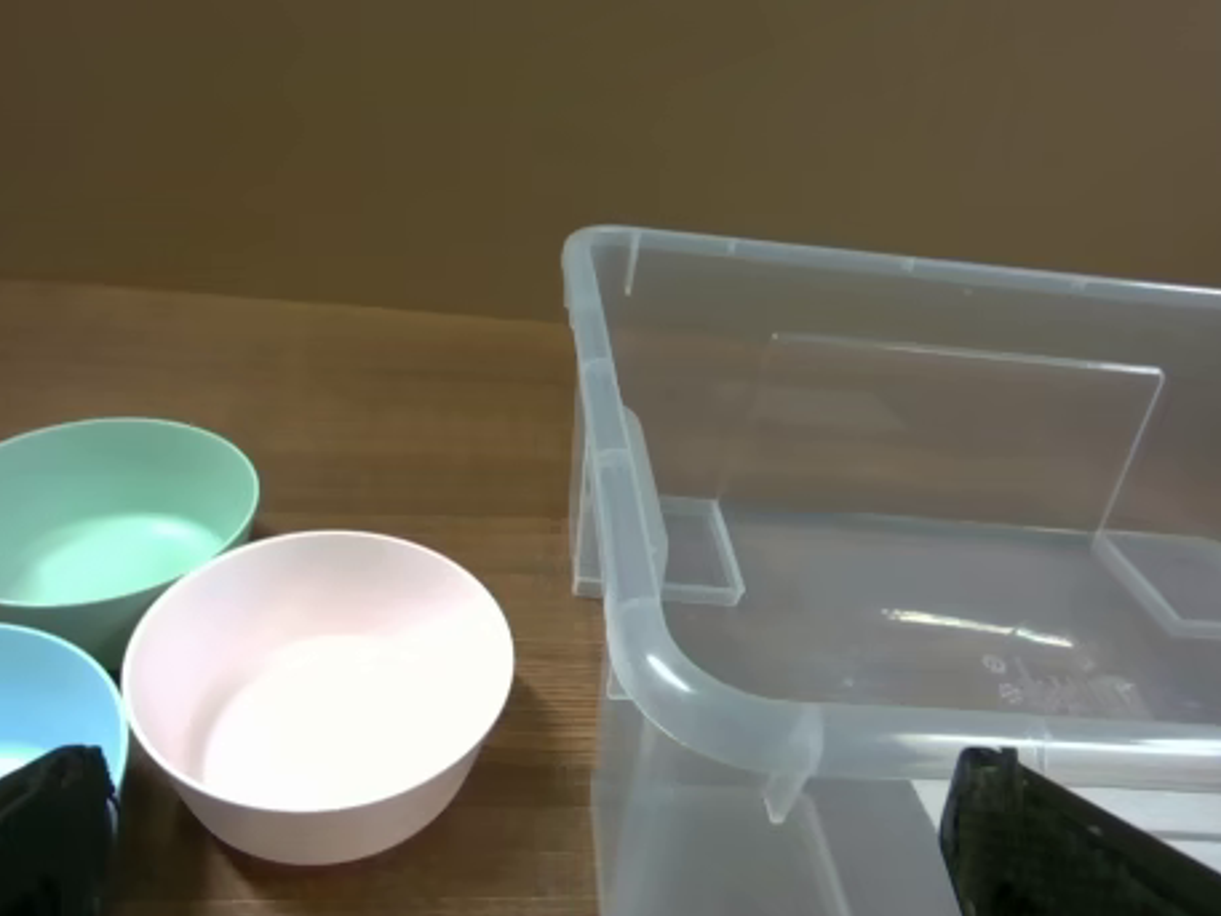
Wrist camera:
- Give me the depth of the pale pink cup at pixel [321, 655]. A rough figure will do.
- 32 centimetres
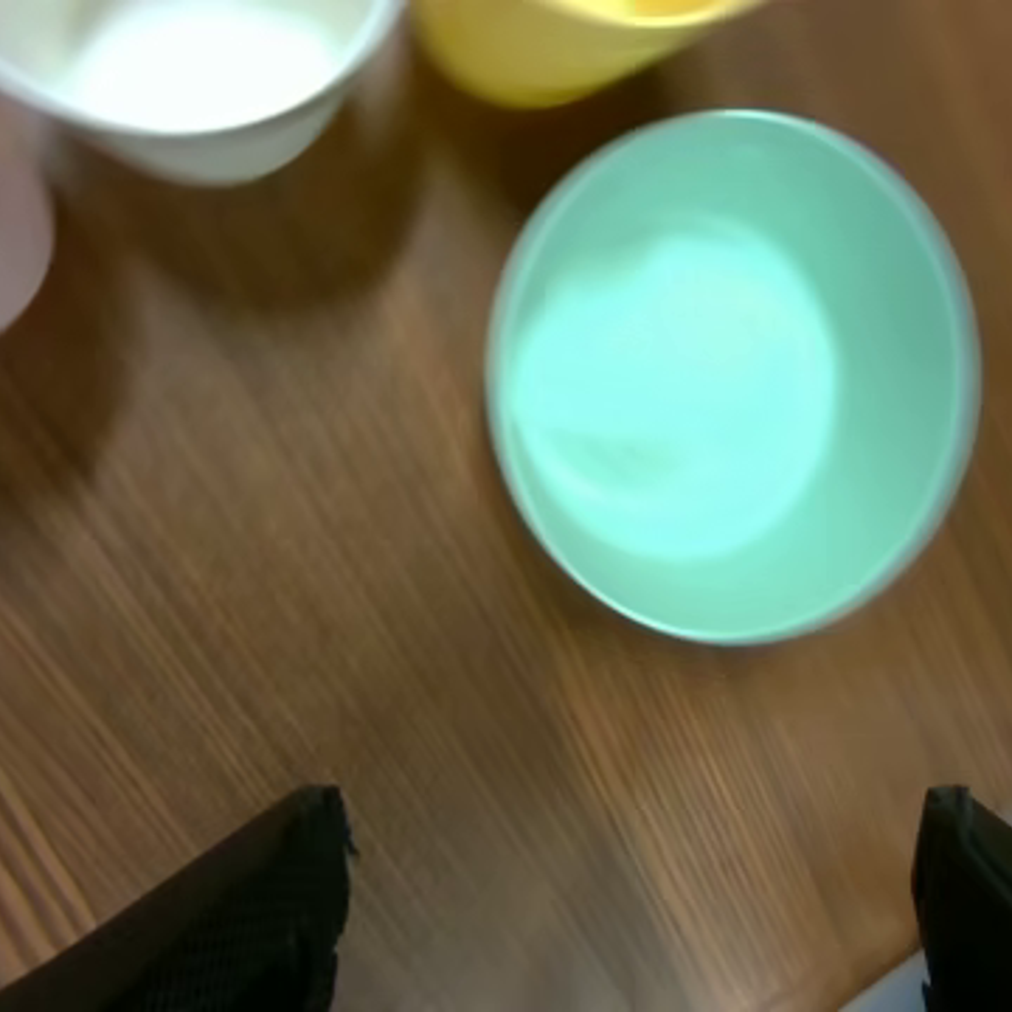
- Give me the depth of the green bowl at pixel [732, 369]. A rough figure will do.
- 26 centimetres
